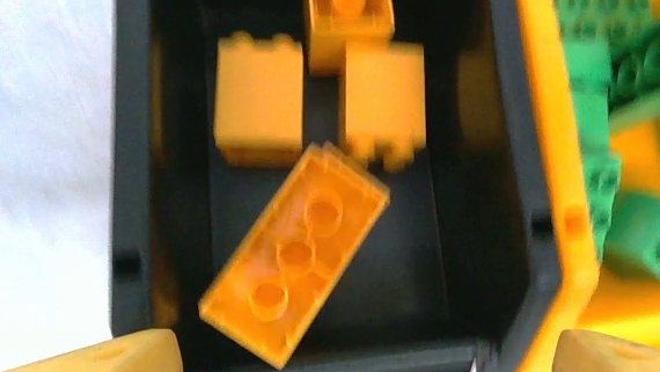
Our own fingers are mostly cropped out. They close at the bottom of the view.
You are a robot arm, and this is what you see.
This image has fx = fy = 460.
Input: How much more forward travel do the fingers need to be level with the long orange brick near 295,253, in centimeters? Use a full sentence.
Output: Moving straight along its axis, the tool tip reaches the level of the long orange brick near 295,253 after 5.9cm.
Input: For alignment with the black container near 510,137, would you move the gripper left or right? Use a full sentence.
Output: Measured against the claw, the black container near 510,137 lies right.
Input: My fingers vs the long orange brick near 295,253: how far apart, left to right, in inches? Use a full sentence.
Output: With respect to the gripper tips, the lateral displacement of the long orange brick near 295,253 is 0.9in to the left.
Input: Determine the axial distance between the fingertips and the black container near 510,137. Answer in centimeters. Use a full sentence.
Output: Along the tool axis, the black container near 510,137 sits beyond the tool tip by 5.9cm.
